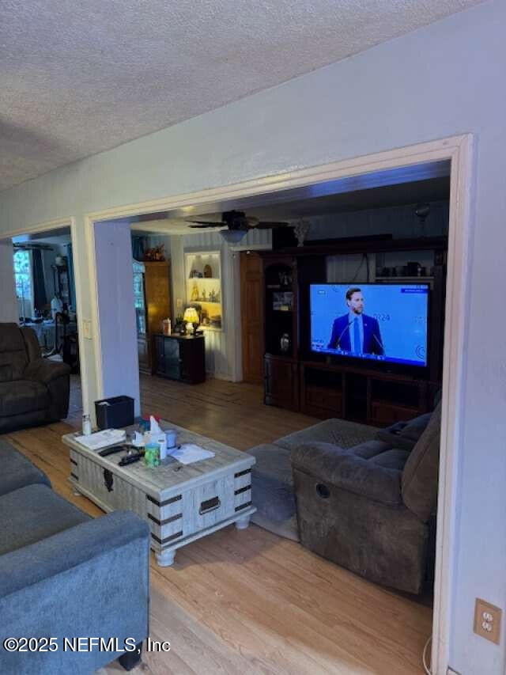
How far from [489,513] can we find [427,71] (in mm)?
1513

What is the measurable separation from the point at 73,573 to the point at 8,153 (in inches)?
110

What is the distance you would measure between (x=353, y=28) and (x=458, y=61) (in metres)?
0.37

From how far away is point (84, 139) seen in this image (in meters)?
2.96

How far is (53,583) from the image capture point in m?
1.58

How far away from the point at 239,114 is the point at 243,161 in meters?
0.23

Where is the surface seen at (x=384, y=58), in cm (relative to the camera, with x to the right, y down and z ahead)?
(48, -101, 174)

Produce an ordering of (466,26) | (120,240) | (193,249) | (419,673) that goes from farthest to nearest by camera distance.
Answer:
(193,249) → (120,240) → (419,673) → (466,26)

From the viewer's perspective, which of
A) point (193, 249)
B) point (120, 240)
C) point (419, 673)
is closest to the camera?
point (419, 673)

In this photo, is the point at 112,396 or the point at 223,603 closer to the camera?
the point at 223,603

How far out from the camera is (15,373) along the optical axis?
5102mm

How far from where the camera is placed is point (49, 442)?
14.5 feet

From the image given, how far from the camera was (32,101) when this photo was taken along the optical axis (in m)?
2.28

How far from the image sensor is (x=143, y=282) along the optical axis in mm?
7539

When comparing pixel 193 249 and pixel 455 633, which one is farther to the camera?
pixel 193 249

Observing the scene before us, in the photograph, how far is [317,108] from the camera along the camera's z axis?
1976mm

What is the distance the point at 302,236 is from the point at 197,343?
7.80 feet

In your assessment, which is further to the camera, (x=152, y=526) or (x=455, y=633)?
(x=152, y=526)

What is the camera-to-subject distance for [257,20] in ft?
5.15

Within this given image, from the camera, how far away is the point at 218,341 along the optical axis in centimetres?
717

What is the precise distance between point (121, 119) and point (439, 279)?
288 cm

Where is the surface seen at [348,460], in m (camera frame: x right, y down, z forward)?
(0.49, 0.63, 2.45)

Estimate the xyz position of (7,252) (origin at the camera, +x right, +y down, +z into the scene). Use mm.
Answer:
(-2784, -968, 5430)
